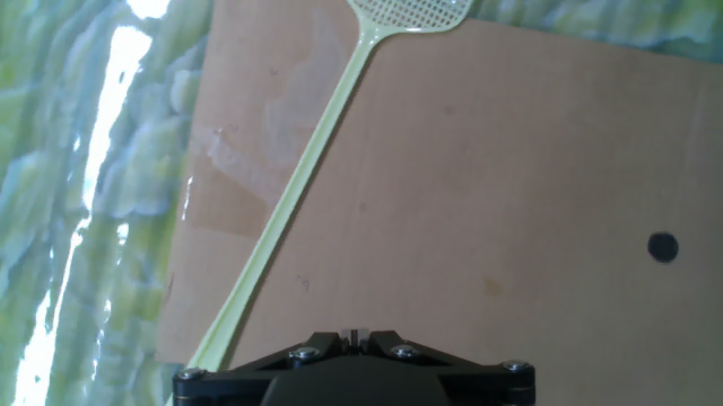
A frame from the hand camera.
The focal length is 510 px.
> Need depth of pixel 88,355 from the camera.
Estimated at 391 mm.
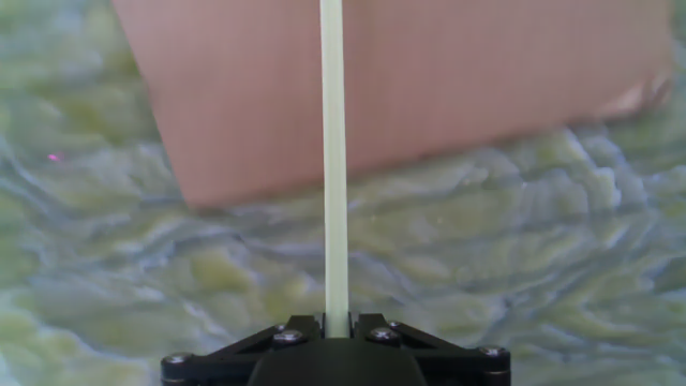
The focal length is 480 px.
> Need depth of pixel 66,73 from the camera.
Estimated at 271 mm.
